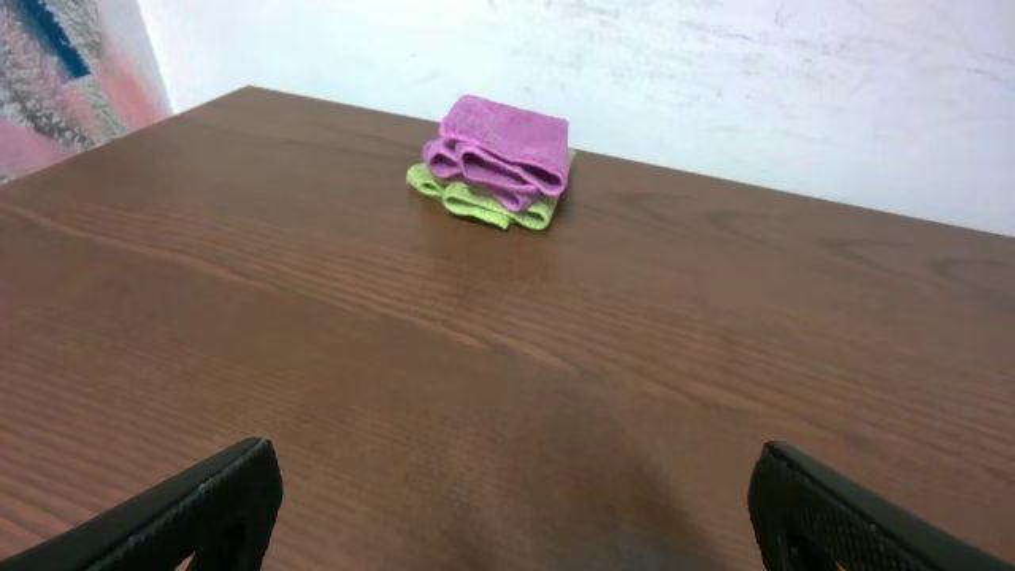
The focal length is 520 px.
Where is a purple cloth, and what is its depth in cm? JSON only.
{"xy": [498, 149], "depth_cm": 43.2}
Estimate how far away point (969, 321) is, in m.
0.41
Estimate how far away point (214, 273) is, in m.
0.38
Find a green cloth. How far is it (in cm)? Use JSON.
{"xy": [467, 200], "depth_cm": 44.7}
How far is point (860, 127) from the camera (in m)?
0.54
